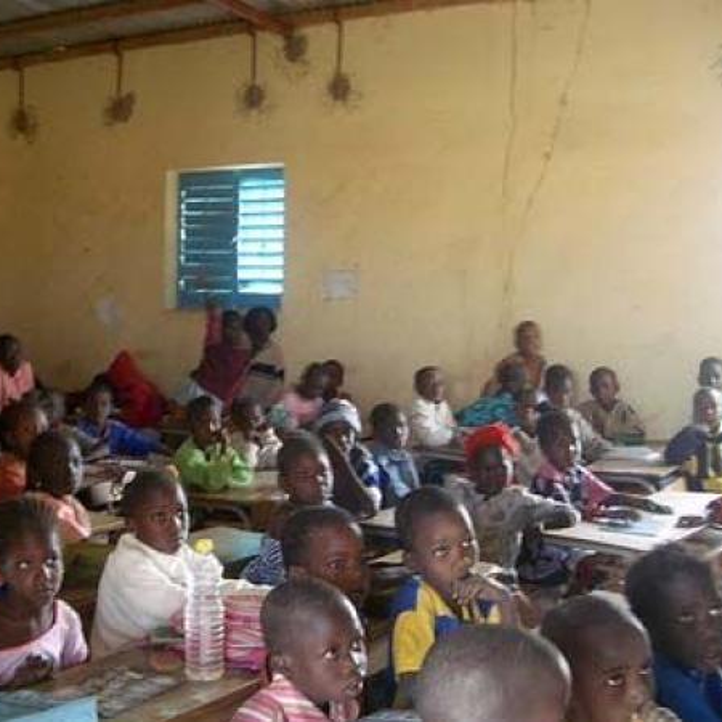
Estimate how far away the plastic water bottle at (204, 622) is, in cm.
254.5
